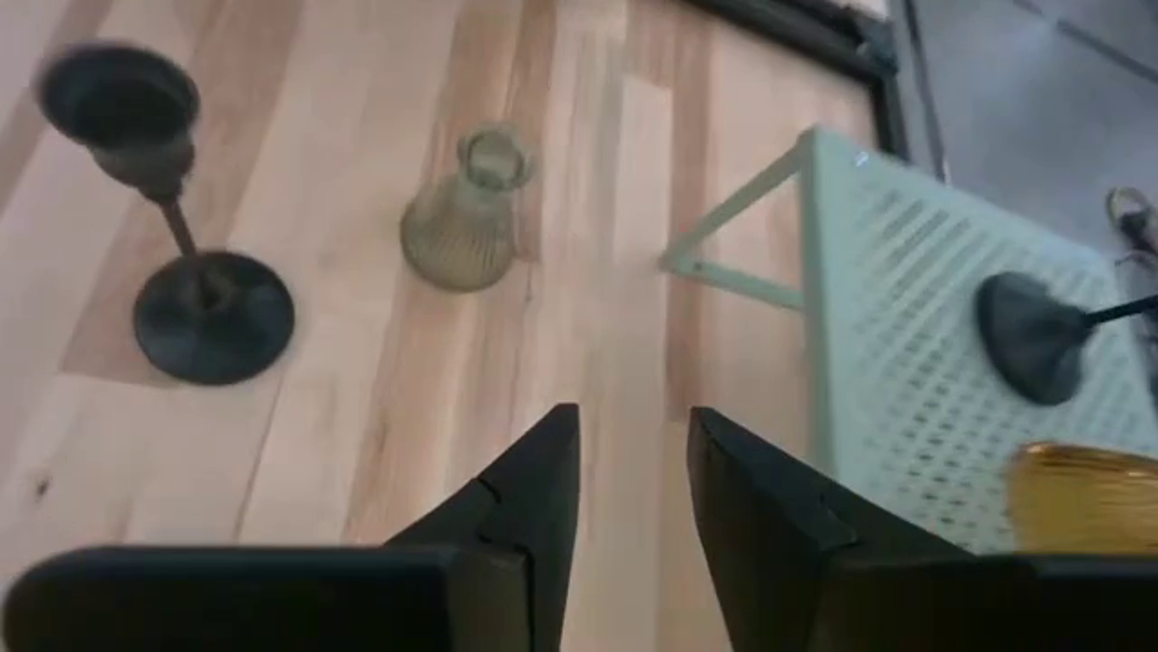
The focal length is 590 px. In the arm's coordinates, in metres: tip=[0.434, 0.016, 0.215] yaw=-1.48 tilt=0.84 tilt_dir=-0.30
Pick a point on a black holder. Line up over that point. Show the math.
Black holder: at (1035, 328)
Where the gripper would land: (431, 521)
Gap right in the image ≈ 0.244 m
Gap up in the image ≈ 0.082 m
Image right, in the arm's axes = (cos(yaw), sin(yaw)) = (cos(-1.48), sin(-1.48)) = (0.091, -0.996)
Image up, in the arm's axes = (-sin(yaw), cos(yaw)) = (0.996, 0.091)
Move = gap right * image right + gap up * image up = 0.244 * (0.091, -0.996) + 0.082 * (0.996, 0.091) = (0.104, -0.236) m
Target = tip + move = (0.434, 0.016) + (0.104, -0.236) = (0.538, -0.220) m
Distance to move = sqrt(0.104^2 + (-0.236)^2) = 0.258 m
Lined up already (within 0.02 m)? 0.258 >= 0.02, so no
